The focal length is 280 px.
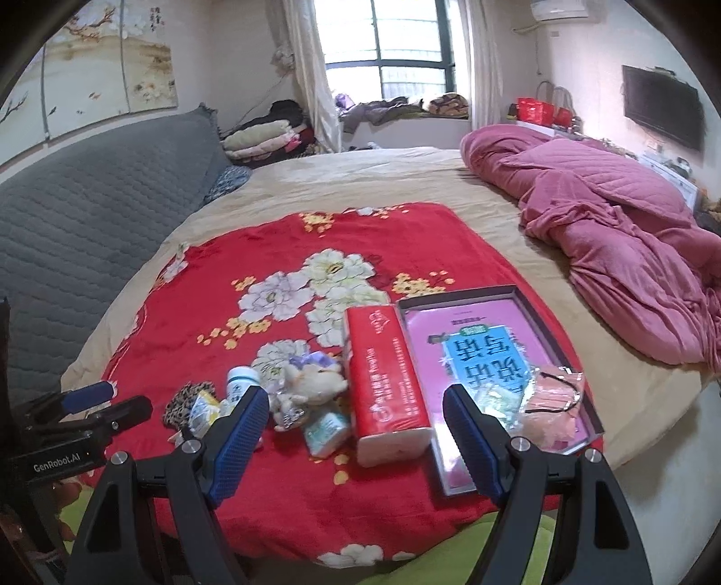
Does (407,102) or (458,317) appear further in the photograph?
(407,102)

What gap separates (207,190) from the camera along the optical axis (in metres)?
1.287

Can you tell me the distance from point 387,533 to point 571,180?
913 mm

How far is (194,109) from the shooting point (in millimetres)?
1298

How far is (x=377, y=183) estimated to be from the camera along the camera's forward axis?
40.37 inches

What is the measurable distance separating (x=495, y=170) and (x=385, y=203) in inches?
18.24

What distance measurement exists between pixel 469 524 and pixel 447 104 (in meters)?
3.293

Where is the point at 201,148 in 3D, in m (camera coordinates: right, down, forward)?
(-0.937, -0.999, 1.241)

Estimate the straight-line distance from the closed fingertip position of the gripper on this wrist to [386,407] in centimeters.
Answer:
13.5

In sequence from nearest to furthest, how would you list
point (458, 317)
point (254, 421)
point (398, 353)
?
point (254, 421), point (398, 353), point (458, 317)

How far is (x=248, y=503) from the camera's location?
24.2 cm

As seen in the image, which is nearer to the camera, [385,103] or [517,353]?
[517,353]

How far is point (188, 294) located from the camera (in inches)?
22.86

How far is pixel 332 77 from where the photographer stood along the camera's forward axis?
2410mm

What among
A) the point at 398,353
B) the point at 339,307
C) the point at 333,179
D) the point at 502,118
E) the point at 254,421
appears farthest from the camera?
the point at 502,118

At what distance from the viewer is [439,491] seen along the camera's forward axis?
0.804 feet

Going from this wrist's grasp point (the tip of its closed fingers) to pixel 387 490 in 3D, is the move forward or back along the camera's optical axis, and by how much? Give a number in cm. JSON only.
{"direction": "forward", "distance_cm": 12.1}

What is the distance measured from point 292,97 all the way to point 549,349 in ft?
9.762

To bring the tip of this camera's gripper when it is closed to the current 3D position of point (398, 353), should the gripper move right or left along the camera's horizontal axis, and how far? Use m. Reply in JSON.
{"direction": "right", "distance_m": 0.044}

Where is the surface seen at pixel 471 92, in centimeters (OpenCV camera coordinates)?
(120.2, -236.2, 203.8)

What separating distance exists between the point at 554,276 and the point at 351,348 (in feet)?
1.641

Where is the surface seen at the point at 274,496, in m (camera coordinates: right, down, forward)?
(-0.093, 0.202, 0.249)

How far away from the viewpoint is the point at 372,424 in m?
0.238

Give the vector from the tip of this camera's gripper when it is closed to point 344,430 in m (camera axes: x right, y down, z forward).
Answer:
(-0.015, 0.090, 0.154)

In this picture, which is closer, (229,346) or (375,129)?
(229,346)

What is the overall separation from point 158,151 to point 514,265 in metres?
1.490

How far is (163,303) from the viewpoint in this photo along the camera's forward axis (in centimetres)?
56.7
